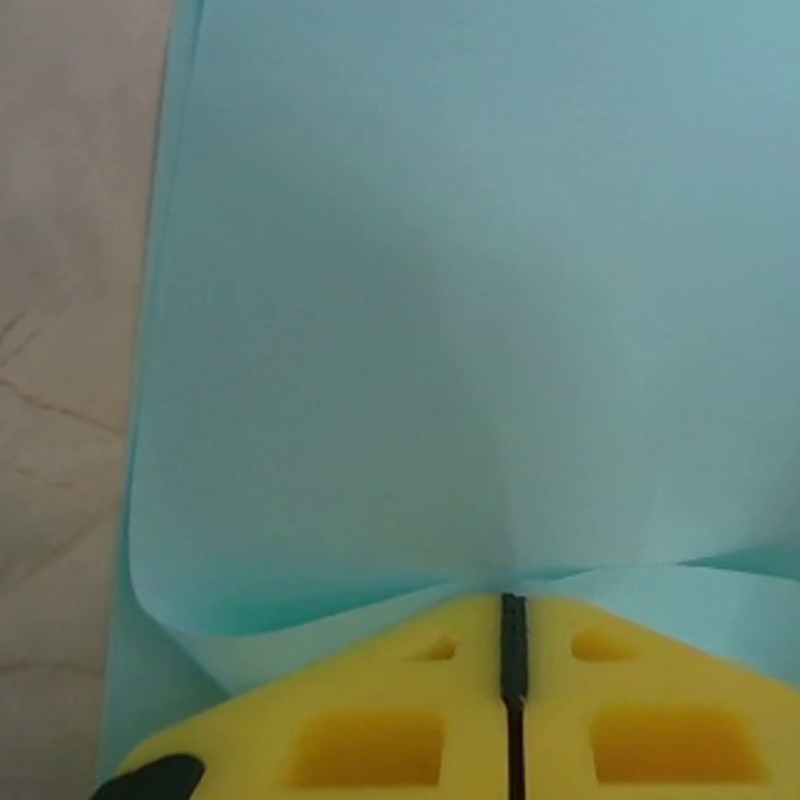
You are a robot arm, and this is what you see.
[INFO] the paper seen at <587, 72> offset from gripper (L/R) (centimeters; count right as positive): 0.6
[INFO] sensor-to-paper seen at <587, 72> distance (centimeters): 8.3
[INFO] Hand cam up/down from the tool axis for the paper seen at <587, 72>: up
